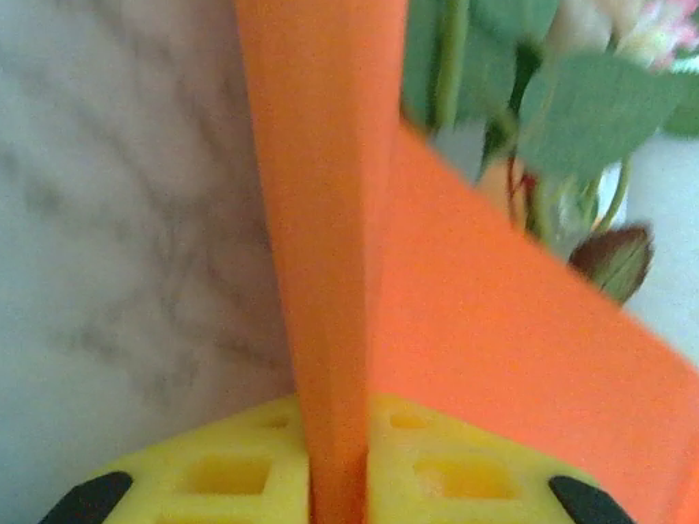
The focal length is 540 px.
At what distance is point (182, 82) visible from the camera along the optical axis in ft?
0.248

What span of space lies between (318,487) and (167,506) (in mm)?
23

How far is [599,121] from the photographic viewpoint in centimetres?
13.4

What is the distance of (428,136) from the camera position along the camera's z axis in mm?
115

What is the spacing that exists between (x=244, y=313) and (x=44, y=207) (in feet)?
0.115

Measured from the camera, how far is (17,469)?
0.063 m

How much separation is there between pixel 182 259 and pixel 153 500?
34 mm

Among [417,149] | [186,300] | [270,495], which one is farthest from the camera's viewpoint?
[417,149]

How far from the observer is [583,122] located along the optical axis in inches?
5.25

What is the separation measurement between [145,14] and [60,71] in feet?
0.047

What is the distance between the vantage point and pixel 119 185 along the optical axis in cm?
7.3

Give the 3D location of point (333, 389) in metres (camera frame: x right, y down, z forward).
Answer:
(-0.002, 0.017, 0.072)

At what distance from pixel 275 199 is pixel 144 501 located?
39 millimetres

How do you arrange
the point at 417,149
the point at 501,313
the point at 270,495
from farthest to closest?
the point at 501,313, the point at 417,149, the point at 270,495

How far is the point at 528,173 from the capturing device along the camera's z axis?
0.133 m

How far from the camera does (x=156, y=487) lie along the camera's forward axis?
0.203ft

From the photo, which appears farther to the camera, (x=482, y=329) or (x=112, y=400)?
(x=482, y=329)

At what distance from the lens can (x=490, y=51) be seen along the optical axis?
0.114 m

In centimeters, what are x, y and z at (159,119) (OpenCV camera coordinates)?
(-2.7, -2.0, 7.6)

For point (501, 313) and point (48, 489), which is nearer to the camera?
point (48, 489)

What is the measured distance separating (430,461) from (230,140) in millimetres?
54

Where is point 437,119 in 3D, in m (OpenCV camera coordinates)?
(0.019, -0.030, 0.114)

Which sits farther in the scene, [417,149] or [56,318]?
[417,149]
